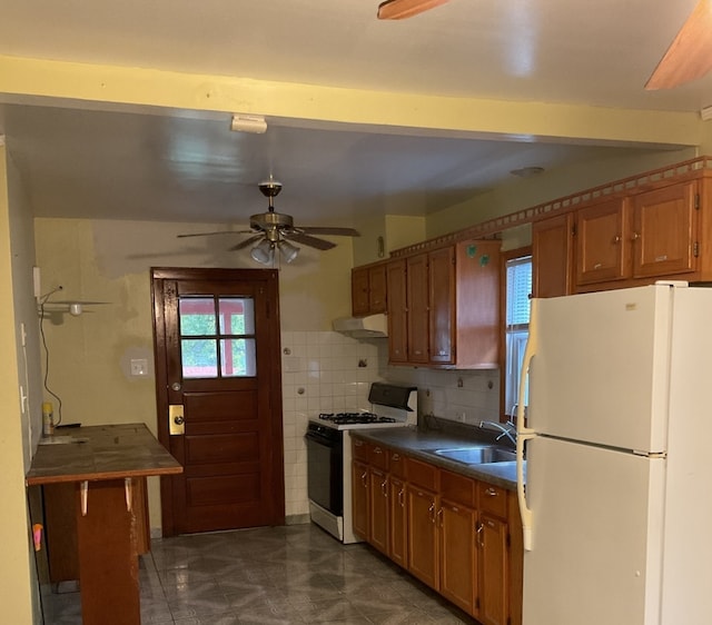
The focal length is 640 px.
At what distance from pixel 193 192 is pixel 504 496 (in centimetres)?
265

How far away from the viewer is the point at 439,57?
2.13 metres

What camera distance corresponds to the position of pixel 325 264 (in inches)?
222

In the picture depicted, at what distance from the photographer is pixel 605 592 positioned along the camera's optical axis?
7.45ft

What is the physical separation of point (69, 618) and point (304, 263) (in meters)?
3.14

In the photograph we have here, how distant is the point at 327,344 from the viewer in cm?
561

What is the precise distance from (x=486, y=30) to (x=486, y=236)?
212 centimetres

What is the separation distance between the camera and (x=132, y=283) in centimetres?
511

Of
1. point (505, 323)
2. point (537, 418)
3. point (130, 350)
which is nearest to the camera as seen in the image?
point (537, 418)

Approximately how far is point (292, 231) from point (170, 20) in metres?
1.77

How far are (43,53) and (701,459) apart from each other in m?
2.55

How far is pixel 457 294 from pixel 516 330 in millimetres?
422

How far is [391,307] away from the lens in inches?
192

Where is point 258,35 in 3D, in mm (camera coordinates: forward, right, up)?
(1952, -298, 850)

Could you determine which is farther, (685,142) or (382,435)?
(382,435)

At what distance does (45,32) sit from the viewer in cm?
191

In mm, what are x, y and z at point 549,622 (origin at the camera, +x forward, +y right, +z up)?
(2580, 781, -1253)

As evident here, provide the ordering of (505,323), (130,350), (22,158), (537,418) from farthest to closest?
(130,350) → (505,323) → (22,158) → (537,418)

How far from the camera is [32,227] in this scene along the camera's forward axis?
4621 millimetres

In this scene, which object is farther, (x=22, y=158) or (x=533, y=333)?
(x=22, y=158)

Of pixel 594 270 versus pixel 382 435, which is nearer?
pixel 594 270

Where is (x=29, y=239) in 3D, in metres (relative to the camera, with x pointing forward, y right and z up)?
(4.04, -2.07, 0.46)

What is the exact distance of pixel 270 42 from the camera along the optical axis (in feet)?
6.60
